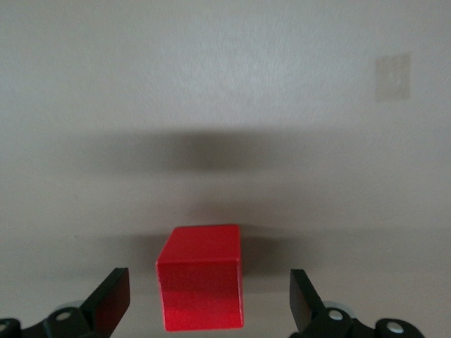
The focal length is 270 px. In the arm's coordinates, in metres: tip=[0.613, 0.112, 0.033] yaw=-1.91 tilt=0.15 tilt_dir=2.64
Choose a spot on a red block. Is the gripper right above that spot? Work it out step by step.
Red block: at (201, 277)
Where the gripper would land: (210, 275)
Gap right in the picture ≈ -0.006 m
Gap up in the picture ≈ -0.002 m
Picture right, in the arm's axes = (cos(yaw), sin(yaw)) = (cos(-1.91), sin(-1.91)) = (-0.333, -0.943)
Picture up, in the arm's axes = (-sin(yaw), cos(yaw)) = (0.943, -0.333)
Move = gap right * picture right + gap up * picture up = -0.006 * (-0.333, -0.943) + (-0.002) * (0.943, -0.333) = (0.000, 0.006) m
Goal = tip + move = (0.613, 0.112) + (0.000, 0.006) = (0.613, 0.118) m
Length of the move = sqrt(0.000^2 + 0.006^2) = 0.006 m
Lined up (within 0.02 m)? 0.006 < 0.02, so yes
